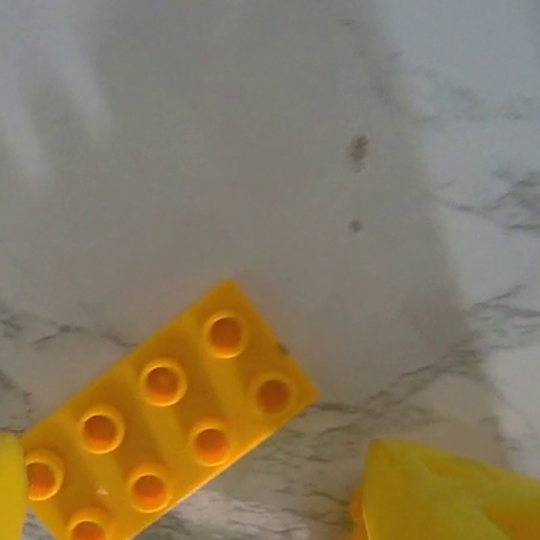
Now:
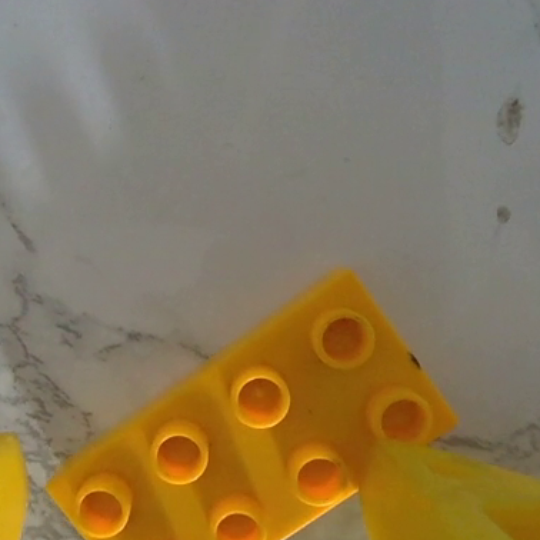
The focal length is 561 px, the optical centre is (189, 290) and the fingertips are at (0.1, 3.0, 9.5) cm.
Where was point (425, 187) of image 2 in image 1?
[294, 207]
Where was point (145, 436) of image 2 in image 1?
[73, 416]
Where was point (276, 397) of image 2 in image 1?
[175, 381]
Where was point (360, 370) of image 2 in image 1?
[240, 358]
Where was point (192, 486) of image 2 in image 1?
[111, 454]
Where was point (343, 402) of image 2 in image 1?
[227, 383]
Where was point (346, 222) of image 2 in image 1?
[231, 238]
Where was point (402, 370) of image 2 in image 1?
[272, 357]
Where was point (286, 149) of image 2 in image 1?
[184, 179]
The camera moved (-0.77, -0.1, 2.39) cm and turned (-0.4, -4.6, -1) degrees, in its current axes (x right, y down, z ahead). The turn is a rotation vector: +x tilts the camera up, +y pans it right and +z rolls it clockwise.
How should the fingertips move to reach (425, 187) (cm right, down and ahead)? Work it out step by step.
Match in image 1: (294, 207)
Lens distortion: small
Corrected for the turn = (294, 207) rotated by (0.4, 4.6, 1) degrees = (343, 204)
Disparity in x = 343 - 425 = -82 px
Pixels from centre = 343 - 189 = 154 px
Depth = (focal length * move right - pixels from centre * move ahead) / disparity = (561 * (-0.77) - 154 * 2.39) / (-82) = (-431.97 - 368.06) / (-82) = -800.03 / (-82) = 9.8 cm
Right of the camera = (x - centre x) * depth / focal length = (425 - 189) * 9.8 / 561 = 4.1 cm
Down from the camera = (y - centre y) * depth / focal length = (187 - 290) * 9.8 / 561 = -1.8 cm
From the fingertips = (right, down, depth) - fingertips = (4.1, -1.8, 9.8) - (0.1, 3.0, 9.5) = (4.0, -4.8, 0.3) cm
Would the fingertips close on that exact spot? no
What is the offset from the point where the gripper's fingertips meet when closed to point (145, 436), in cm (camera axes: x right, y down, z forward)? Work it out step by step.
Match in image 1: (73, 416)
Lens distortion: small
Corrected for the turn = (73, 416) rotated by (0.4, 4.6, 1) degrees = (117, 409)
Disparity in x = 117 - 145 = -28 px
Pixels from centre = 117 - 189 = -72 px
Depth = (focal length * move right - pixels from centre * move ahead) / disparity = (561 * (-0.77) - (-72) * 2.39) / (-28) = (-431.97 - (-172.08)) / (-28) = -259.89 / (-28) = 9.3 cm
Right of the camera = (x - centre x) * depth / focal length = (145 - 189) * 9.3 / 561 = -0.7 cm
Down from the camera = (y - centre y) * depth / focal length = (436 - 290) * 9.3 / 561 = 2.4 cm
From the fingertips = (right, down, depth) - fingertips = (-0.7, 2.4, 9.3) - (0.1, 3.0, 9.5) = (-0.8, -0.6, -0.2) cm
Would the fingertips close on that exact spot? yes
